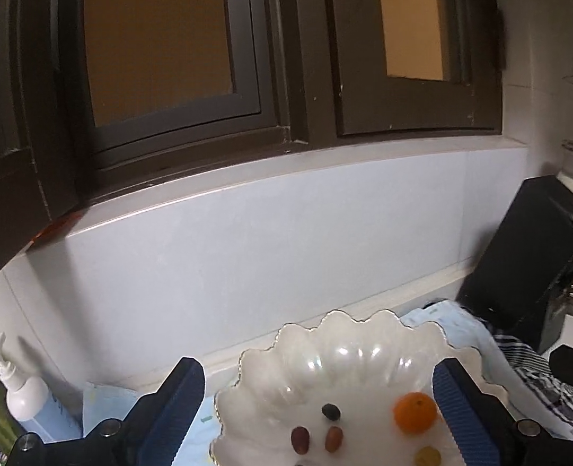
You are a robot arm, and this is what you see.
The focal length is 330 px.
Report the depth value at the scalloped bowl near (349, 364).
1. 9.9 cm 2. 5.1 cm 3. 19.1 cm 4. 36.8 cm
4
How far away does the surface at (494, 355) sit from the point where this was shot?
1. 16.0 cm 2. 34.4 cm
2
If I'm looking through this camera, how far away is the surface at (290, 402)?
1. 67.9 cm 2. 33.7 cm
2
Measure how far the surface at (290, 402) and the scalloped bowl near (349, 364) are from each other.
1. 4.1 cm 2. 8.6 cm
2
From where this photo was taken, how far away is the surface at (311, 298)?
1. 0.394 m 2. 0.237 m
1
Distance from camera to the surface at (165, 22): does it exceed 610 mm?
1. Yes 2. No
2
